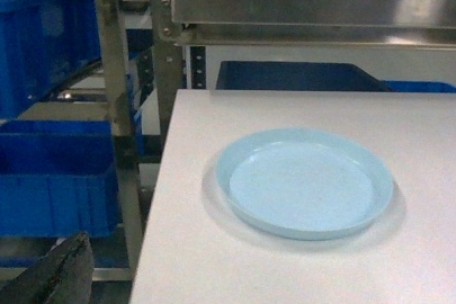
fingers to the pale blue plate at (305, 184) forward along the gripper's pointing direction - 322 mm
the pale blue plate at (305, 184) side-to-side offset from the jaws - Right 56 mm
